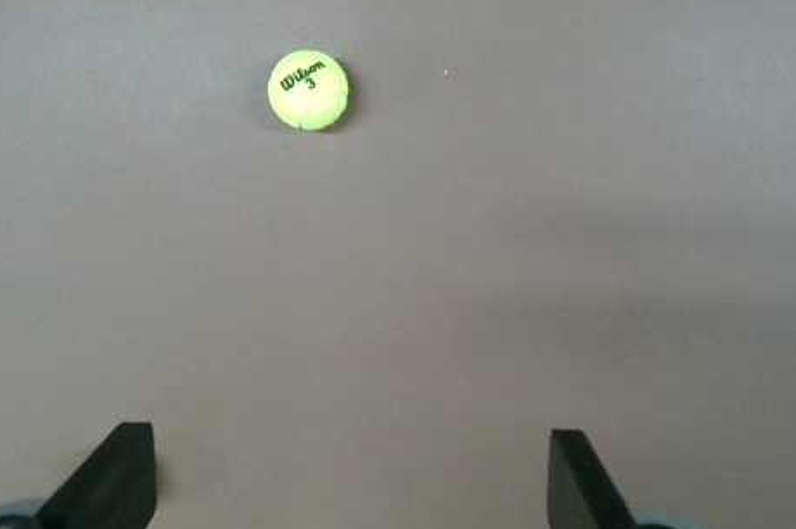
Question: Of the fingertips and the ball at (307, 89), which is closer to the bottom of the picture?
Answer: The fingertips are nearer the bottom of the picture than the ball at (307, 89).

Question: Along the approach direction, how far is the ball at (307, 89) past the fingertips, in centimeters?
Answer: Around 40.9 centimeters to go.

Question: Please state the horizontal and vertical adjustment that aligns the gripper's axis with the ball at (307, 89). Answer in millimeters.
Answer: You'd move 64 millimeters to the left and 131 millimeters up.

